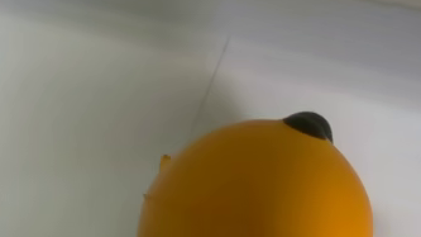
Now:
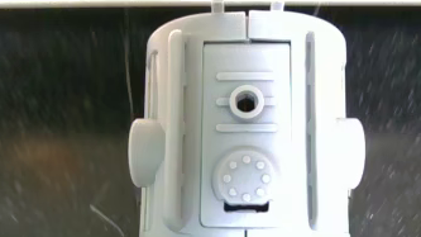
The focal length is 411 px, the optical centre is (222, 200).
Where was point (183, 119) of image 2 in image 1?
out of view
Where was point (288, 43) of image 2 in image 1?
out of view
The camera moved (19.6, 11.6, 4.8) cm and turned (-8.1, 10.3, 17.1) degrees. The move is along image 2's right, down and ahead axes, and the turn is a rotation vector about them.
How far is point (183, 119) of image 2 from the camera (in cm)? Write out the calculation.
Match in image 1: out of view, so can't triangulate
Depth by eye ≈ 8.5 cm
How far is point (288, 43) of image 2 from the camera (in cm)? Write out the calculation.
Match in image 1: out of view, so can't triangulate
Depth by eye ≈ 8.7 cm
